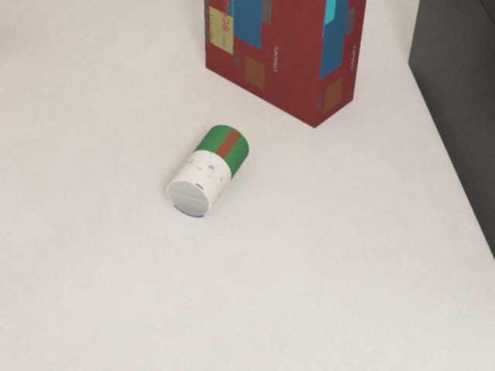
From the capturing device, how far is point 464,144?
17.15 inches

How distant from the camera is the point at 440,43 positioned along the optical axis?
18.26 inches

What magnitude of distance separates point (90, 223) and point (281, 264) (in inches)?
4.07

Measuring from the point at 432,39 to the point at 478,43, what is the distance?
0.234 ft

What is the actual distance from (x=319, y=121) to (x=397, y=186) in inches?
2.61

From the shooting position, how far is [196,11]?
57.4 cm

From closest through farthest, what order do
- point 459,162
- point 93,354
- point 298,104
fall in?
point 93,354 < point 459,162 < point 298,104

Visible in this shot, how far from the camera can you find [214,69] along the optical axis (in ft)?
1.69

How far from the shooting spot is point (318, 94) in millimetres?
461

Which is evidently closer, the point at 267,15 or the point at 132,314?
the point at 132,314

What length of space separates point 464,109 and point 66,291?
9.11 inches

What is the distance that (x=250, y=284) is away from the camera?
1.281 feet

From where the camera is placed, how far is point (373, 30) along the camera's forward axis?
22.04 inches

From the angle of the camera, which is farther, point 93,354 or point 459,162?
point 459,162

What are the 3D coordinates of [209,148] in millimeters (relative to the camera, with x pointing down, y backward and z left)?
(-20, -425, 21)

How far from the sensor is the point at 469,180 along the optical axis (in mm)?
432

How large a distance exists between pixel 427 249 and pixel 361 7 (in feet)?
0.47

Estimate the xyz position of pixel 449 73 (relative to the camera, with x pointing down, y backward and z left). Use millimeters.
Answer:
(-64, -452, -115)

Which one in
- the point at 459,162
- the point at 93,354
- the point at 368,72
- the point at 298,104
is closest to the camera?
the point at 93,354

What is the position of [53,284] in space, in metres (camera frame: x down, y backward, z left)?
(0.048, -0.389, 0.095)

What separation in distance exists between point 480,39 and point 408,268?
0.12 m

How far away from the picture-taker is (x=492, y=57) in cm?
39.1
